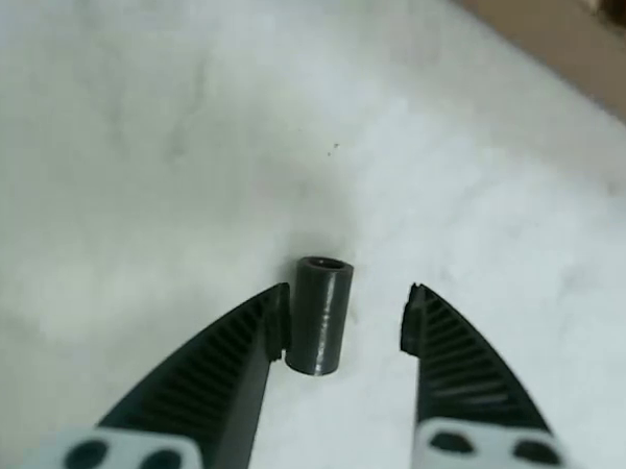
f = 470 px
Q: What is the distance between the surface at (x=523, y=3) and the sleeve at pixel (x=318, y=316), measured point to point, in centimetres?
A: 10.0 centimetres
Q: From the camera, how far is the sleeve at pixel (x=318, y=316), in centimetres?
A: 13.4 centimetres
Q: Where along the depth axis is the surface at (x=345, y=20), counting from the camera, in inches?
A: 5.6 inches
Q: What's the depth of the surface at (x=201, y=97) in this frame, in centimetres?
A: 14.4 centimetres
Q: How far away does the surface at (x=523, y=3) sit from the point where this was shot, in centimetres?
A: 12.3 centimetres
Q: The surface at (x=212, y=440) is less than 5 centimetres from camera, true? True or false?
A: false
